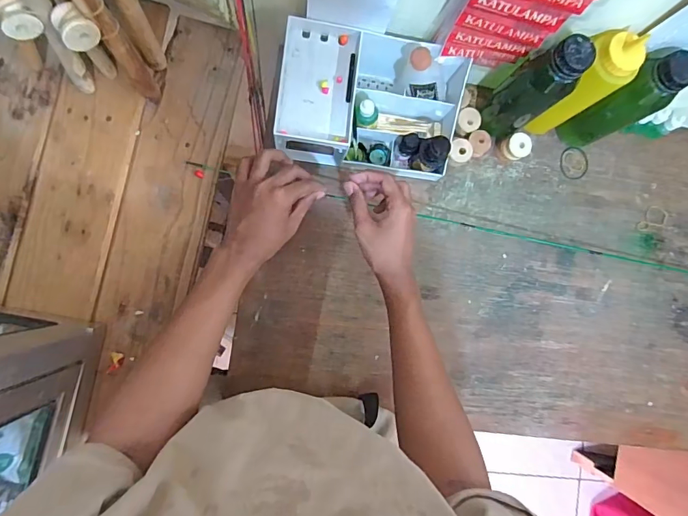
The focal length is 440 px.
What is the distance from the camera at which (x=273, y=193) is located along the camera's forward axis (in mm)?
459

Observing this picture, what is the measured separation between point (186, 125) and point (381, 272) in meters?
0.282

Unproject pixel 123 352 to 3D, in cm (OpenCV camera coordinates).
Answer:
(-23.9, 10.2, 48.0)

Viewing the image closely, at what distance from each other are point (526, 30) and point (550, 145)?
0.745 feet

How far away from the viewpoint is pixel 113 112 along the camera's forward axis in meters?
0.498

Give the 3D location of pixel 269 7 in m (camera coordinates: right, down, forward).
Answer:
(-0.087, -0.295, 0.517)

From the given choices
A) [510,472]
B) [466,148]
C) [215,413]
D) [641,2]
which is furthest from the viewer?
[510,472]

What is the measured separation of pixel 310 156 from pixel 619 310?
0.516m

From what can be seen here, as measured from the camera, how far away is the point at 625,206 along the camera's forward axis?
2.152 ft

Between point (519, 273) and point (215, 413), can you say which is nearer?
point (215, 413)

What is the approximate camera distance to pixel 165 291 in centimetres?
49.3

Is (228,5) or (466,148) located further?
(466,148)

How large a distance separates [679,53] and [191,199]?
56.4 cm

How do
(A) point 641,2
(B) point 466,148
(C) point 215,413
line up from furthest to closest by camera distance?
1. (B) point 466,148
2. (A) point 641,2
3. (C) point 215,413

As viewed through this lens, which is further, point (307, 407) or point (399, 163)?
point (399, 163)

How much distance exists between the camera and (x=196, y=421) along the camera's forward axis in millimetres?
371

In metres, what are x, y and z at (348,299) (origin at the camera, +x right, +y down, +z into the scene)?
(0.007, 0.057, 0.605)

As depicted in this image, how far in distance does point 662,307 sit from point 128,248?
0.754 m

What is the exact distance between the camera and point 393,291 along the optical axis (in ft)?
1.554

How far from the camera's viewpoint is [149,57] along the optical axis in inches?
18.68

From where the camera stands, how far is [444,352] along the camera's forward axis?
615mm

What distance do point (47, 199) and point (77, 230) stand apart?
0.152 ft

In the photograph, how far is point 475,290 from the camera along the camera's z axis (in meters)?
0.627
